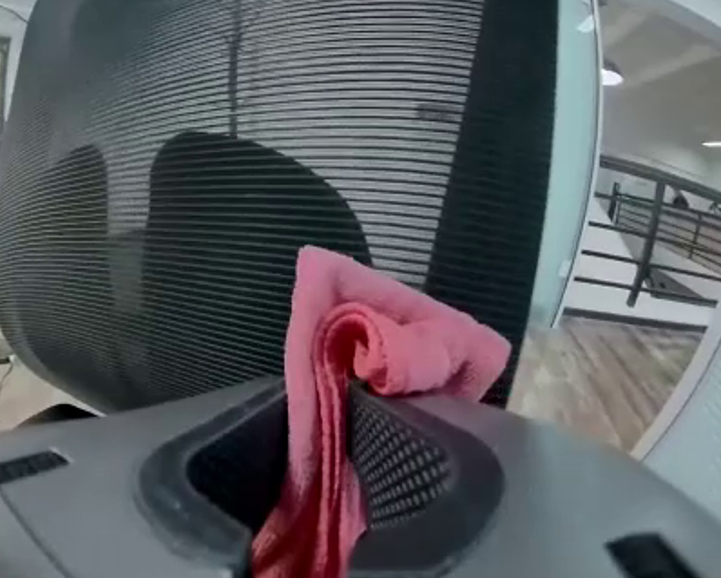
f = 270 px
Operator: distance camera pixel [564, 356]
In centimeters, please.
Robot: 132.3 centimeters.
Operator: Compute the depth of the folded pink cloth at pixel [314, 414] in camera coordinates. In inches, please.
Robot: 3.9 inches.
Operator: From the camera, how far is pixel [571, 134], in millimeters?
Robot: 1000 millimeters.
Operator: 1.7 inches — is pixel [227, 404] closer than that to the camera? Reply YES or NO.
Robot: NO.
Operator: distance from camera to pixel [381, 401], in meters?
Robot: 0.094 meters.
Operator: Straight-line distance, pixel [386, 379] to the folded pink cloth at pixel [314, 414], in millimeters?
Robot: 31 millimeters.
